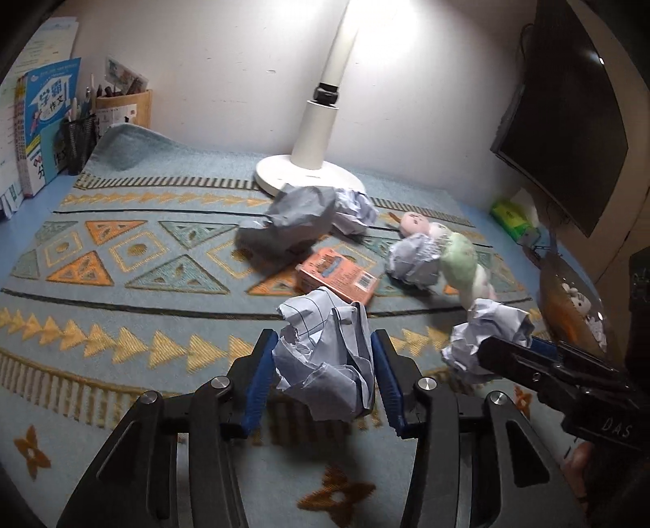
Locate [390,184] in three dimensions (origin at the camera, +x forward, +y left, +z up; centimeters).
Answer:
(44.6, -12.9, 16.5)

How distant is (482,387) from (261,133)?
450 mm

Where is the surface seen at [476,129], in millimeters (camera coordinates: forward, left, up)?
(403, -334, 308)

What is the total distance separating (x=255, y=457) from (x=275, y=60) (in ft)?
1.503

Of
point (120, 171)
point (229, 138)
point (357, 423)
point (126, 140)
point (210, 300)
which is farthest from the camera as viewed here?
point (229, 138)

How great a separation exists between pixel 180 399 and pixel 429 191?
55.0cm

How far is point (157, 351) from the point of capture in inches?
4.99

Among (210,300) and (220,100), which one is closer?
(210,300)

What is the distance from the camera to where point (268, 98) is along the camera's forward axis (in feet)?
1.054

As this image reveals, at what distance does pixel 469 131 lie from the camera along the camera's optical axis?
1.333 ft

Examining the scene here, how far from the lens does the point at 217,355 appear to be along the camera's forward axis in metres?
0.140

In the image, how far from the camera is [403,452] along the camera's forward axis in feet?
0.395

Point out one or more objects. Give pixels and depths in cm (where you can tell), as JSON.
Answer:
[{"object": "patterned rug", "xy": [122, 293], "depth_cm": 14.5}, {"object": "pen holder", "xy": [79, 142]}, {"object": "crumpled white paper ball", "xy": [325, 362], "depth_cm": 9.7}, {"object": "monitor", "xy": [569, 122]}, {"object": "green pack", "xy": [512, 215], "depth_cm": 50.2}]

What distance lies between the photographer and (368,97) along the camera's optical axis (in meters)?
0.345

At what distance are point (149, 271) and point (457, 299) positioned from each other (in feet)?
0.991

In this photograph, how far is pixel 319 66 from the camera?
29.6cm

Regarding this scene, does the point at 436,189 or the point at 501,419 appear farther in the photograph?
the point at 436,189

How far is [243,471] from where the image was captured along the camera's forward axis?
0.309 feet
